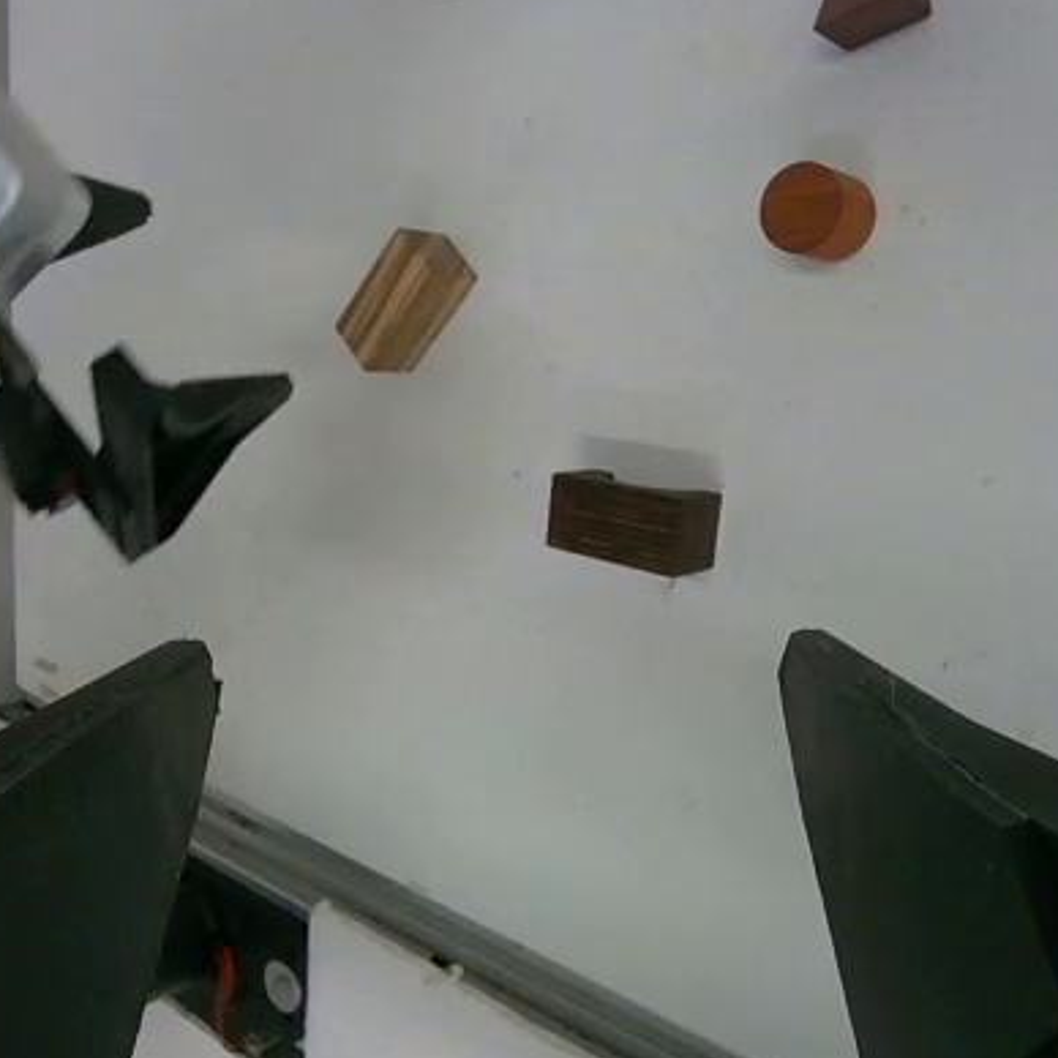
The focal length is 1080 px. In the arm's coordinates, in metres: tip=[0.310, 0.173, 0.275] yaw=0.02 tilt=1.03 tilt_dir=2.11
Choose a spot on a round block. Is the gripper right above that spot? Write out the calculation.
Round block: pixel (816, 211)
Going straight down, the gripper lands at: (1017, 553)
Error right in the picture ≈ -0.051 m
Error up in the picture ≈ 0.109 m
Picture right, in the arm's axes = (cos(yaw), sin(yaw)) = (cos(0.02), sin(0.02)) = (1.000, 0.020)
Picture up, in the arm's axes = (-sin(yaw), cos(yaw)) = (-0.020, 1.000)
Move = error right × picture right + error up × picture up = -0.051 × (1.000, 0.020) + 0.109 × (-0.020, 1.000) = (-0.053, 0.108) m
Goal = tip + move = (0.310, 0.173) + (-0.053, 0.108) = (0.257, 0.281) m
Length of the move = √((-0.053)² + 0.108²) = 0.120 m
Lined up (within 0.02 m)? 0.120 ≥ 0.02, so no
